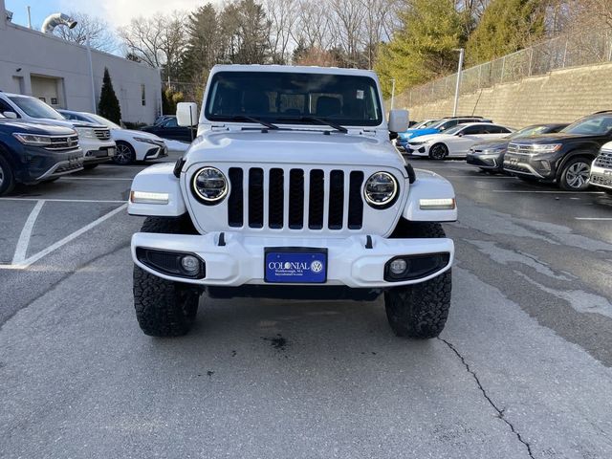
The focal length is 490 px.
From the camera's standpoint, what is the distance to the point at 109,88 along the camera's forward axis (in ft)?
92.8

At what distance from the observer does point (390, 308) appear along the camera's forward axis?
3.51 m

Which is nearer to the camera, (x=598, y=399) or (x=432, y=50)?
(x=598, y=399)

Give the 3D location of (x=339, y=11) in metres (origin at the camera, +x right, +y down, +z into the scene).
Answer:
(4.18, -26.77, 60.03)

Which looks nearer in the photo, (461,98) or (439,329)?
(439,329)

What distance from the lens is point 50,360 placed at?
314cm

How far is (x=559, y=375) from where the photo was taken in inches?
121

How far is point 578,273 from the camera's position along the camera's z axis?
5.11m

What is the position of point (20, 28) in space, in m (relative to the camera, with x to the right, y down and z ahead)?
(-12.36, -8.72, 21.12)

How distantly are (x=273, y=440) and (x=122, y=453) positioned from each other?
712 mm

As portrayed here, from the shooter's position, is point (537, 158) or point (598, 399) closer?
point (598, 399)

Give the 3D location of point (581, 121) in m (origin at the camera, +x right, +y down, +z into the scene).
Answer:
(6.38, -2.49, 11.28)

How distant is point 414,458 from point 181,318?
1.74 meters

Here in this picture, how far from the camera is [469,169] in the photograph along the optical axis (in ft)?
49.0

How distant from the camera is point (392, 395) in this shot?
2824mm

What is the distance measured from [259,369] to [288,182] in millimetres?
1198

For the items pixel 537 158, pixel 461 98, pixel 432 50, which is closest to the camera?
pixel 537 158

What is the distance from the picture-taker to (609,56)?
18031 mm

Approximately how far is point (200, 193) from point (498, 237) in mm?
4953

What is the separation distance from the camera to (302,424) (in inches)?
101

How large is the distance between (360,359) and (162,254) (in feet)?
4.78

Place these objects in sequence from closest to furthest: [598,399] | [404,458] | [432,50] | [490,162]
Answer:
[404,458], [598,399], [490,162], [432,50]

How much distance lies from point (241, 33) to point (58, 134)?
53151mm
